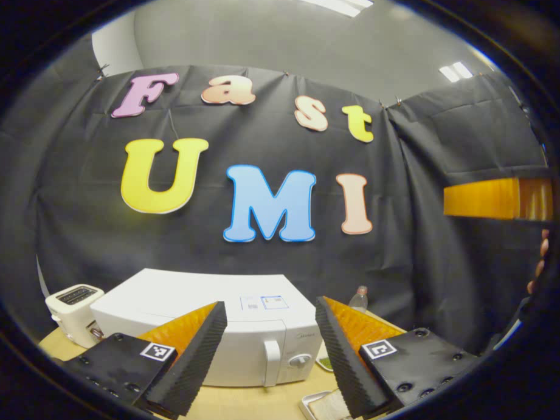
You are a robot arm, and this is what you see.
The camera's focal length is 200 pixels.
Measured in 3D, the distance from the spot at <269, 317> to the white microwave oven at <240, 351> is 3.4 in.
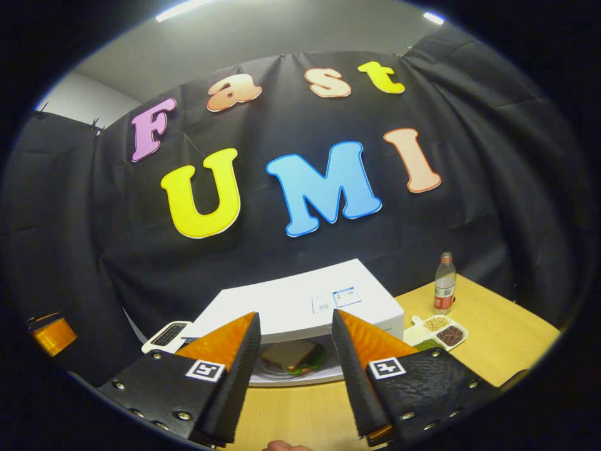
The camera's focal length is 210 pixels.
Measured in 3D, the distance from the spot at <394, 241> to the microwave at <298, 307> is 18.5 in.
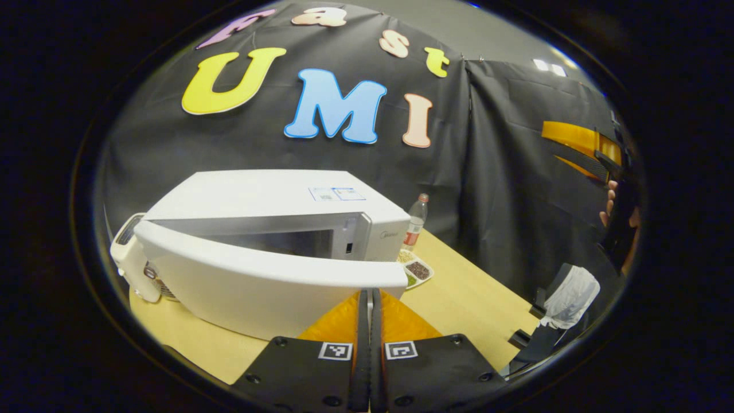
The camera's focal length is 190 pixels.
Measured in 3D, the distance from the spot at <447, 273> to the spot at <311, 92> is 32.7 in.
